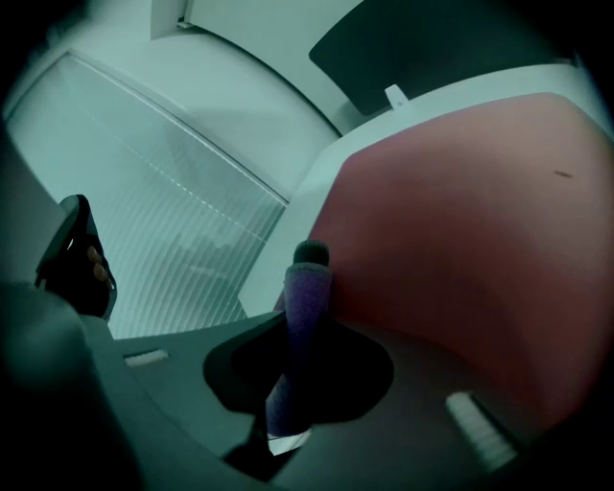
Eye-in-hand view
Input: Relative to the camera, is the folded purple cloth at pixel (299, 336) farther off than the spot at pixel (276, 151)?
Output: No.
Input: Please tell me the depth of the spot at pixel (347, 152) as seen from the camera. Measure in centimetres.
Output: 34.1 centimetres.
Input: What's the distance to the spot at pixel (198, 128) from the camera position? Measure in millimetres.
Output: 308 millimetres.
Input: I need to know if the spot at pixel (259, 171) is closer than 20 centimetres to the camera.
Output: No.
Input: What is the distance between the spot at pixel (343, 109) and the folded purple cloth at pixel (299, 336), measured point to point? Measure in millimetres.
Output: 709 millimetres.
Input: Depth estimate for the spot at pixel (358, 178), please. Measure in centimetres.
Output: 23.0 centimetres.
